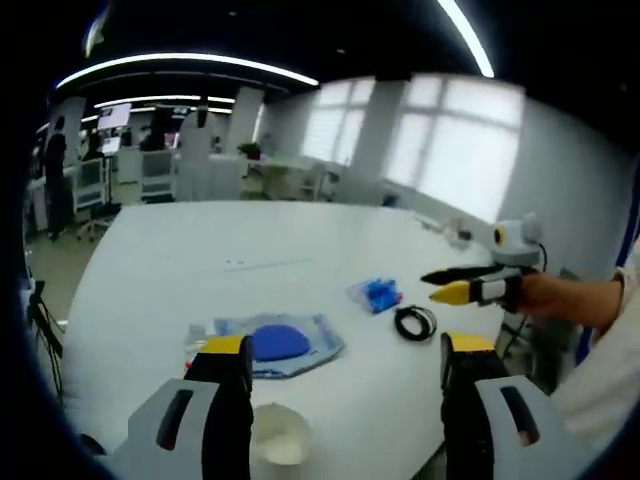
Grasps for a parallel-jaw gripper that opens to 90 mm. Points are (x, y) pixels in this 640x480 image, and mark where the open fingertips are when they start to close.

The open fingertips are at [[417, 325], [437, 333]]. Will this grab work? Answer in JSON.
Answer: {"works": true}

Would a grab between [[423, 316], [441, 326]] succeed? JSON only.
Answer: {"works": false, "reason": "finger_hits_object"}

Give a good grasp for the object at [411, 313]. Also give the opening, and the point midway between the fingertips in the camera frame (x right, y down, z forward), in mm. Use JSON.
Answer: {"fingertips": [[416, 327], [435, 338]], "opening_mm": 56, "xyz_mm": [204, 206, 453]}

